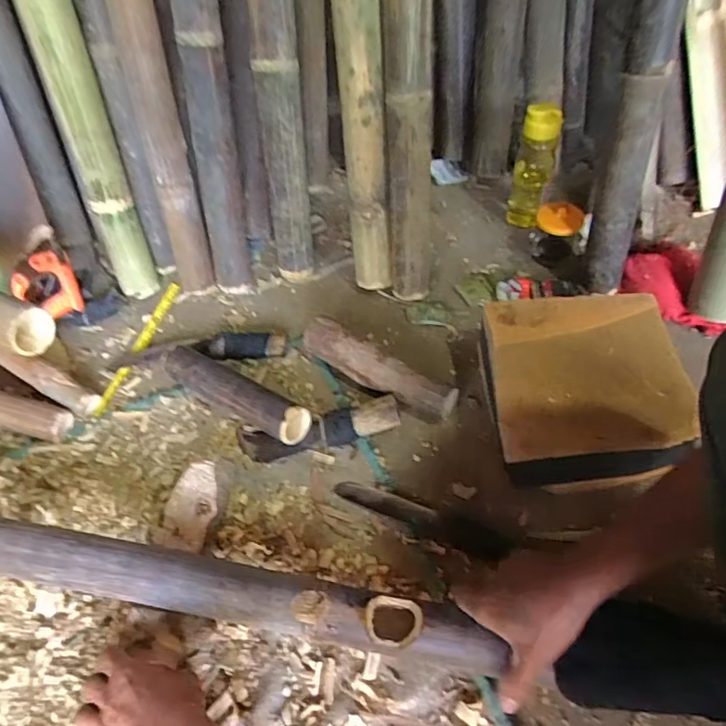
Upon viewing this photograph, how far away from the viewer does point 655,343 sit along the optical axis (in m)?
0.676

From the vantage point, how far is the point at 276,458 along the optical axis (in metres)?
0.742

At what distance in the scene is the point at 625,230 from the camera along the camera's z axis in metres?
0.767

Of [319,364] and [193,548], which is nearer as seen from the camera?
[193,548]

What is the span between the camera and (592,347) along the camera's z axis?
0.681 metres

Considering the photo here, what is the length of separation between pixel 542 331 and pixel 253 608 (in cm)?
48.5

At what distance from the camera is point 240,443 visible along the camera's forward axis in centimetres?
76.3

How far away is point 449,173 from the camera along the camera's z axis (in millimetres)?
1116

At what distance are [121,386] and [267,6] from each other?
1.972ft

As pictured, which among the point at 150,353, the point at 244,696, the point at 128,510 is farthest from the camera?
the point at 150,353

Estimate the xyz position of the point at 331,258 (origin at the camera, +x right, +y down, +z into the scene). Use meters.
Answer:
(-0.058, -0.193, 0.974)

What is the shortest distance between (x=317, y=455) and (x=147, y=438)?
263 mm

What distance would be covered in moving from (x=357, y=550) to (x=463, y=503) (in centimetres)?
14.9

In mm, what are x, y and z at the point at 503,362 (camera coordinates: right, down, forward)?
(182, -1, 682)

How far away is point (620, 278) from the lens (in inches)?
32.92

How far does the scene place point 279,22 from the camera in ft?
2.406

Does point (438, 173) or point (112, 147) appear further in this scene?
point (438, 173)

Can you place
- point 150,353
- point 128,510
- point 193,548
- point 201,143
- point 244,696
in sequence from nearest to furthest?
point 244,696, point 193,548, point 128,510, point 201,143, point 150,353

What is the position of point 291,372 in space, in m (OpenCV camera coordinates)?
(-0.113, 0.015, 0.836)

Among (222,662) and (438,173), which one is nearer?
(222,662)

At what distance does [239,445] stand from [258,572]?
0.228 metres

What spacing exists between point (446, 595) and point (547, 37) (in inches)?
39.16

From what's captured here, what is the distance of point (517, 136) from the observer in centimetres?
112.3
